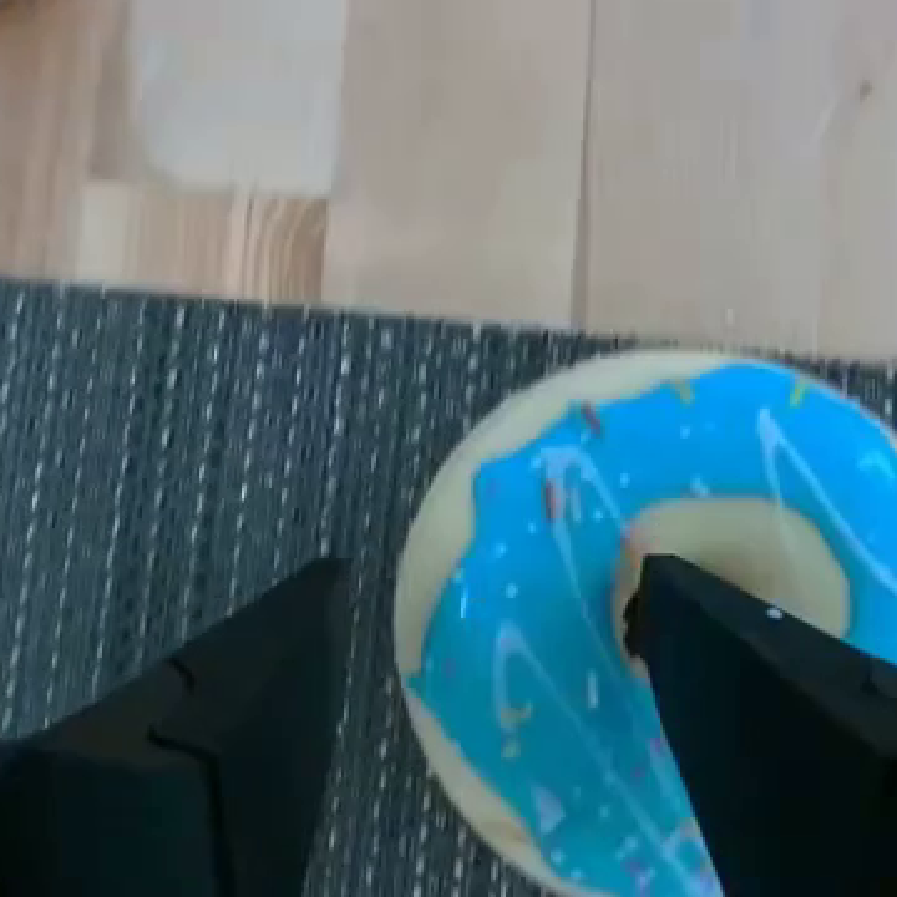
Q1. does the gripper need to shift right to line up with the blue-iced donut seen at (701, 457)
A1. yes

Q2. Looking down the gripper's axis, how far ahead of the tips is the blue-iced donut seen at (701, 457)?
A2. approx. 5 millimeters

